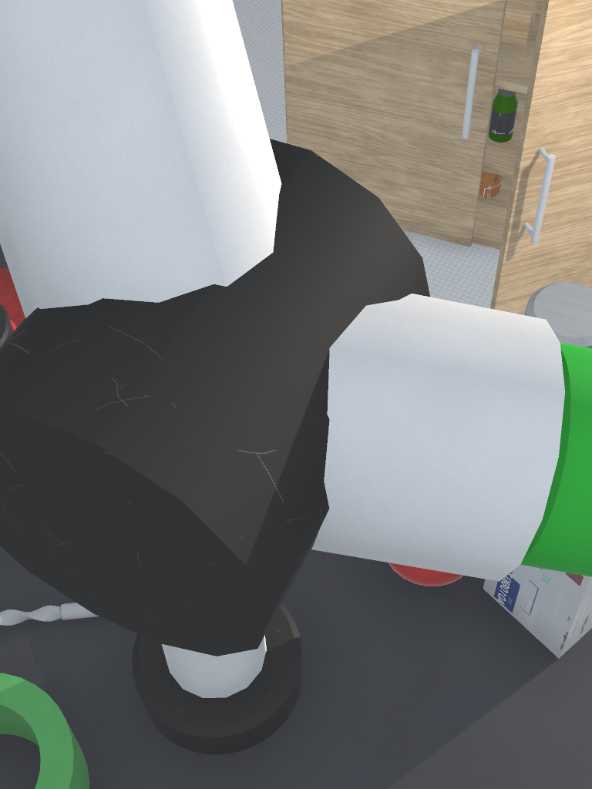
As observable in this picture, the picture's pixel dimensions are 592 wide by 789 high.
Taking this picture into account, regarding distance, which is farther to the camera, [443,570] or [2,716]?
[2,716]

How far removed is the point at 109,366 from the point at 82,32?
2.24 inches

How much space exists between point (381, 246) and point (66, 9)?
0.076 m

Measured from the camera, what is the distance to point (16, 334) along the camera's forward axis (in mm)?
198

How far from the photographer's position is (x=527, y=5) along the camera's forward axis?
1.723 m

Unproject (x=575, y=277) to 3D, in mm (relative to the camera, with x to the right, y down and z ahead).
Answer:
(460, -192, 1752)

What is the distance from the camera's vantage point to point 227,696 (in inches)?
23.50

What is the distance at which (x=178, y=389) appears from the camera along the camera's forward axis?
0.183 metres

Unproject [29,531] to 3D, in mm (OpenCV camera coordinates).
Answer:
(-54, 28, 216)

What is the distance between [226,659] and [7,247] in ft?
1.293

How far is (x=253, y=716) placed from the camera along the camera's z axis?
1.936ft

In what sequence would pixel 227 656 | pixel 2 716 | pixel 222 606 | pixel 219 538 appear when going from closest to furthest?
pixel 219 538 → pixel 222 606 → pixel 227 656 → pixel 2 716

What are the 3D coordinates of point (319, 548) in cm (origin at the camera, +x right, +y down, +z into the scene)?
(0.5, 3.2, 22.1)

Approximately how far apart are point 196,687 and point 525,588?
200 millimetres

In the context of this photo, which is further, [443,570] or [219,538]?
[443,570]

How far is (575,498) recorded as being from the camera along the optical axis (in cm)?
21.0

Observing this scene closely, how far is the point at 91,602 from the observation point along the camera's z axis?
0.757 feet

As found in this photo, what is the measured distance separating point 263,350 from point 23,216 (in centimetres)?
5.1

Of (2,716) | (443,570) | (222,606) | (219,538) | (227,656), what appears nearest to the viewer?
(219,538)

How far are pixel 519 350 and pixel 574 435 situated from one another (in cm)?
2.0

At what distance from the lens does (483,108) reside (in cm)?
173.9

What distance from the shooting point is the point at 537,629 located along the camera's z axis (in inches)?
25.32

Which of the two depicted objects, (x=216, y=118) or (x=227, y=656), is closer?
(x=216, y=118)
